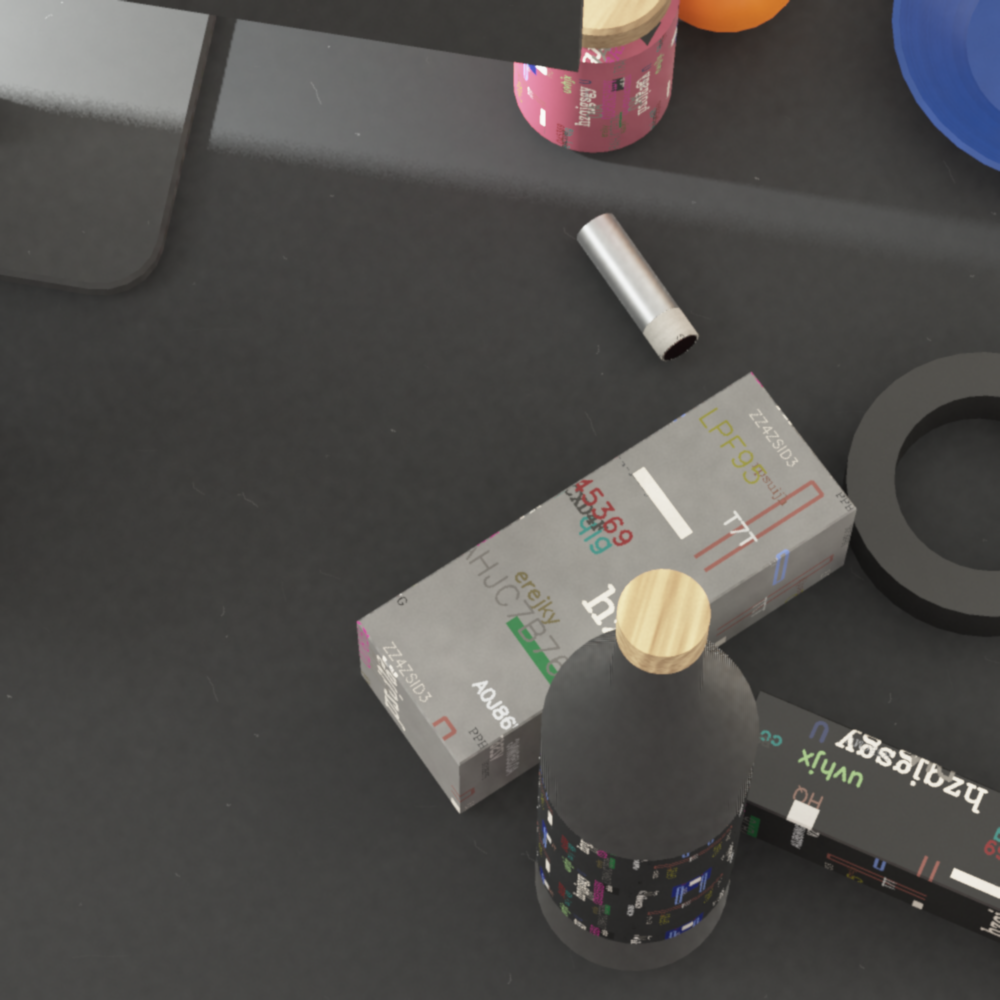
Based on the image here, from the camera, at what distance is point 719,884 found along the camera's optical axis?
4.856 ft

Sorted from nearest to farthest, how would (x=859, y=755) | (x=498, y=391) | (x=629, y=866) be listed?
(x=629, y=866), (x=859, y=755), (x=498, y=391)

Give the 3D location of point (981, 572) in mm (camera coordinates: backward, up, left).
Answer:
(-1575, -29, -191)

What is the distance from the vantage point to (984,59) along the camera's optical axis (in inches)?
66.26

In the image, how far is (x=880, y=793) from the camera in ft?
5.003

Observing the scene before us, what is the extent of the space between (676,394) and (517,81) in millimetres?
149

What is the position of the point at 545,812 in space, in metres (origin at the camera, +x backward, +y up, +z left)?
(-1.431, -0.113, -0.016)

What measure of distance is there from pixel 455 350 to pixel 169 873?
25.0cm

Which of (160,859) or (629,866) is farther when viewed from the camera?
(160,859)

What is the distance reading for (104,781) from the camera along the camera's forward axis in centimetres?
156.7

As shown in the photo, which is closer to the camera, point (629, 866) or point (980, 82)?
point (629, 866)

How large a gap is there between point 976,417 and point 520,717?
0.815ft

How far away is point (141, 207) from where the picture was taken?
5.411 feet

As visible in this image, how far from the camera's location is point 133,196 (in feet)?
5.417

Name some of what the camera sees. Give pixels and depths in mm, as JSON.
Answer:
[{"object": "box", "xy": [574, 566], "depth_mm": 1534}, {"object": "bottle", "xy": [643, 781], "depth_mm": 1349}]

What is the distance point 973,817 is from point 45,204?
1.518 ft

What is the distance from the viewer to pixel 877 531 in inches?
62.27

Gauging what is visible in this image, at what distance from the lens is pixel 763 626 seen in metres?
1.592
